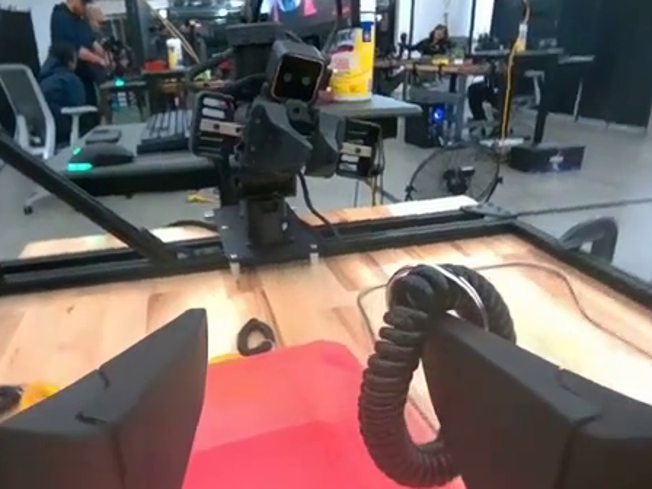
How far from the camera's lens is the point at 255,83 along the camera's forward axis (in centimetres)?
46.5

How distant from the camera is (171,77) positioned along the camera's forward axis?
12.920ft

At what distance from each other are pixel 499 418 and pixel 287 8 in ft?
3.853

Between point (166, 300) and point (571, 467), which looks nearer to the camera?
point (571, 467)

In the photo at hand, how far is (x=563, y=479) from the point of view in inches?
2.58

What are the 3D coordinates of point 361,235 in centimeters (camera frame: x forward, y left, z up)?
(69.0, -4.9, 1.4)

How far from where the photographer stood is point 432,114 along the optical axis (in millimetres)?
4829

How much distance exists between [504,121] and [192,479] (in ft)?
14.008

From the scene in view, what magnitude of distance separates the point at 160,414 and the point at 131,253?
58.6cm

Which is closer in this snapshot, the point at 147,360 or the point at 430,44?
the point at 147,360

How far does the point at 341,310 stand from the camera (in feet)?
1.722

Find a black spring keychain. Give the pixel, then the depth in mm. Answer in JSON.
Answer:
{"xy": [408, 366], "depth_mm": 109}

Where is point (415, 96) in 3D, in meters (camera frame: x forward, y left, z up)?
(4.906, -0.894, 1.501)

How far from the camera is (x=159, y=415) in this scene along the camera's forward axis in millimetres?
69

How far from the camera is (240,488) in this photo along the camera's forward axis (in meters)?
0.308

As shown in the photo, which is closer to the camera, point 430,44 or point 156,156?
point 156,156

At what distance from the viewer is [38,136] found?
319.4 centimetres

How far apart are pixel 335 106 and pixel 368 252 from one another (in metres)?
0.455
